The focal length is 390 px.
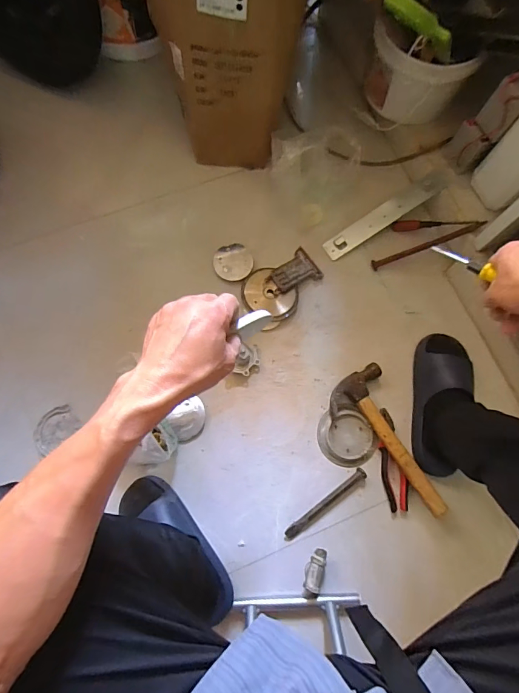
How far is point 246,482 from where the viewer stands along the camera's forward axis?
2.495 feet

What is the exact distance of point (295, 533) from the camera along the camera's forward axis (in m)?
0.745

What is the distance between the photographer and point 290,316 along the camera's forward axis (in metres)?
0.828

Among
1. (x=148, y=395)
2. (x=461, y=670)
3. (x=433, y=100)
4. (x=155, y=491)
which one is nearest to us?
(x=148, y=395)

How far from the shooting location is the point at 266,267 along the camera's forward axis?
0.858 m

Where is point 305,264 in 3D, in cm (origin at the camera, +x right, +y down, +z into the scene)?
(10.0, -17.9, 85.1)

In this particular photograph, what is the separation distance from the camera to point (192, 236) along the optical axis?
0.923m

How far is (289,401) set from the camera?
2.630 ft

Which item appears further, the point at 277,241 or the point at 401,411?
the point at 277,241

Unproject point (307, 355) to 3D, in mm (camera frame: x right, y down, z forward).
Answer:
(102, 19, 820)

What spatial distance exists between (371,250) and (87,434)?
2.444 feet

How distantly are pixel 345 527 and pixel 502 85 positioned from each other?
859 mm

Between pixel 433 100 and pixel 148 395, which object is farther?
pixel 433 100

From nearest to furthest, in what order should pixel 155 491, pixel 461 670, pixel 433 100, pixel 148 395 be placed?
pixel 148 395 < pixel 461 670 < pixel 155 491 < pixel 433 100

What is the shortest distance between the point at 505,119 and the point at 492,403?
54.8 cm

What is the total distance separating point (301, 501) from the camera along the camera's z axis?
2.492ft

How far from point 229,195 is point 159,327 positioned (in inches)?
26.32

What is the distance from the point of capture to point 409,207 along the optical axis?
85.8cm

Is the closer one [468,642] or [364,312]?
[468,642]

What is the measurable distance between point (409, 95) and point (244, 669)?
0.975 meters

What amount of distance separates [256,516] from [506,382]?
57.9 cm

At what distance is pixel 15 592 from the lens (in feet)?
0.843

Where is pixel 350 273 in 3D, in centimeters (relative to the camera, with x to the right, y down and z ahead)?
(20.5, -16.4, 87.3)
